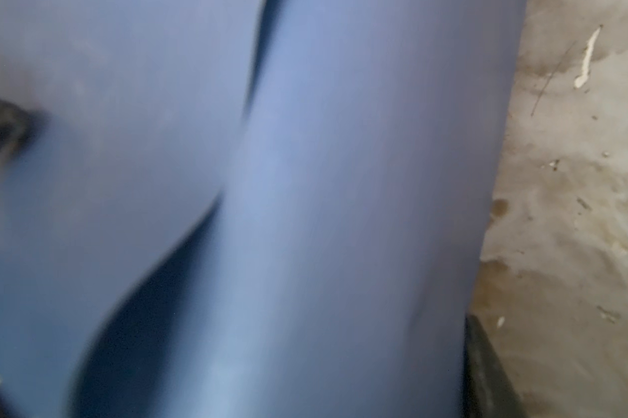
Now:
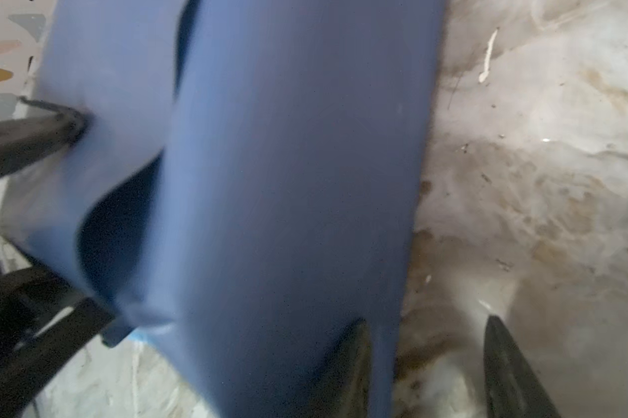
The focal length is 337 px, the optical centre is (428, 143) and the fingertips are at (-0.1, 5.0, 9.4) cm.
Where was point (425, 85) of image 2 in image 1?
[505, 87]
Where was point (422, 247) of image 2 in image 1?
[493, 281]
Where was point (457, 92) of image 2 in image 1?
[544, 96]
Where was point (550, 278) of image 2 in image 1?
out of view
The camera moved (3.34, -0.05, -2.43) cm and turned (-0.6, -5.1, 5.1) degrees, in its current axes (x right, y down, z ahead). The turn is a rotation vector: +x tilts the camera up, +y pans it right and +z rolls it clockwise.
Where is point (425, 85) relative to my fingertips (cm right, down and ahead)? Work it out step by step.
In image 1: (505, 87)
Lens distortion: small
With the camera's turn undone = (505, 87) rotated by (0.6, 5.1, -5.1) degrees = (532, 74)
Disparity in x = 532 - 425 = 107 px
Pixels from centre = 532 - 428 = 104 px
Depth = (focal length * move right - pixels from centre * move ahead) / disparity = (337 * 3.34 - 104 * (-2.43)) / 107 = (1125.58 - (-252.72)) / 107 = 1378.3 / 107 = 12.9 cm
Right of the camera = (x - centre x) * depth / focal length = (425 - 428) * 12.9 / 337 = -0.1 cm
Down from the camera = (y - centre y) * depth / focal length = (85 - 143) * 12.9 / 337 = -2.2 cm
From the fingertips = (right, down, depth) - fingertips = (-0.1, -2.2, 12.9) - (-0.1, 5.0, 9.4) = (0.0, -7.2, 3.5) cm
Would closing now pinch that exact spot? no
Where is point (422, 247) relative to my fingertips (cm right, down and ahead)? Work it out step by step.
In image 1: (493, 281)
Lens distortion: small
With the camera's turn undone = (493, 281) rotated by (0.6, 5.1, -5.1) degrees = (537, 272)
Disparity in x = 537 - 422 = 115 px
Pixels from centre = 537 - 428 = 109 px
Depth = (focal length * move right - pixels from centre * move ahead) / disparity = (337 * 3.34 - 109 * (-2.43)) / 115 = (1125.58 - (-264.87)) / 115 = 1390.45 / 115 = 12.1 cm
Right of the camera: about -0.2 cm
Down from the camera: about 3.5 cm
From the fingertips = (right, down, depth) - fingertips = (-0.2, 3.5, 12.1) - (-0.1, 5.0, 9.4) = (-0.1, -1.5, 2.7) cm
Would closing now pinch that exact spot? no
